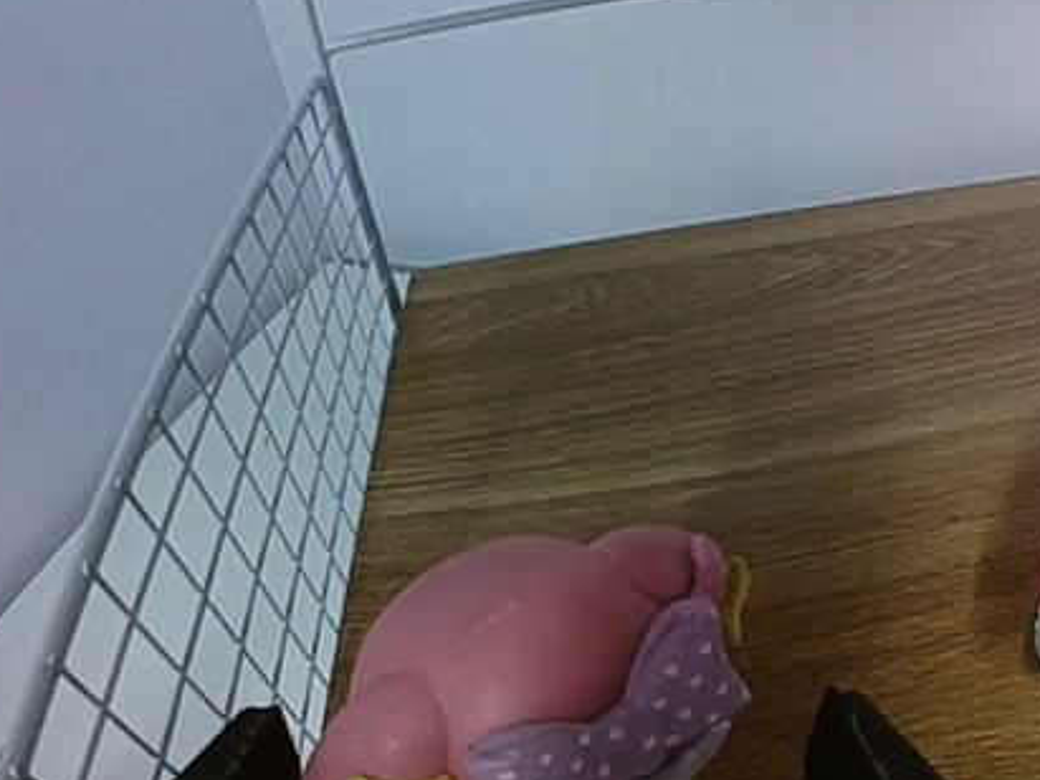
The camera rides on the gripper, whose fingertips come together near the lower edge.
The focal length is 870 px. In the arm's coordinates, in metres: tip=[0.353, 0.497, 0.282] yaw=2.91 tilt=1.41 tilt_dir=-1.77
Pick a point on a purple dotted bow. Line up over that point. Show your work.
Purple dotted bow: pixel (550, 776)
Spot straight below the gripper: (545, 754)
Error right in the picture ~ 0.005 m
Error up in the picture ~ -0.012 m
Picture right, in the arm's axes = (cos(yaw), sin(yaw)) = (cos(2.91), sin(2.91)) = (-0.973, 0.230)
Picture up, in the arm's axes = (-sin(yaw), cos(yaw)) = (-0.230, -0.973)
Move = error right * picture right + error up * picture up = 0.005 * (-0.973, 0.230) + (-0.012) * (-0.230, -0.973) = (-0.002, 0.013) m
Goal = tip + move = (0.353, 0.497) + (-0.002, 0.013) = (0.351, 0.510) m
Length of the move = sqrt((-0.002)**2 + 0.013**2) = 0.013 m
Lined up before the move (within 0.02 m)? 0.013 < 0.02, so yes
